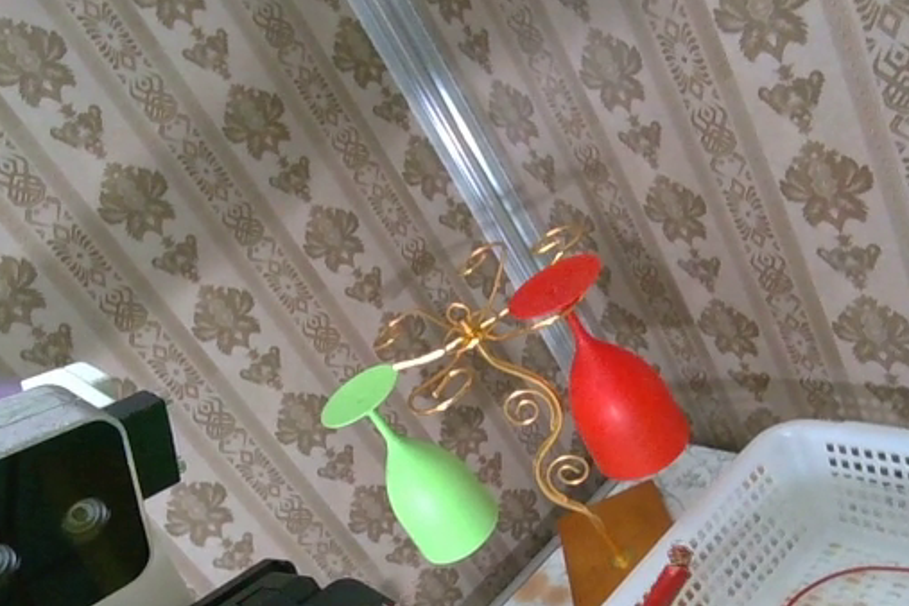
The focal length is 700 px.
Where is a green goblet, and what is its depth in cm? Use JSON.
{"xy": [447, 513], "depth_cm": 60.3}
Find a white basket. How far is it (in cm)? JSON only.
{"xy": [822, 499], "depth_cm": 60.8}
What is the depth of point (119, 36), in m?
0.62
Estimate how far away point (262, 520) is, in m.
0.73
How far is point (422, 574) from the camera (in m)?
0.83
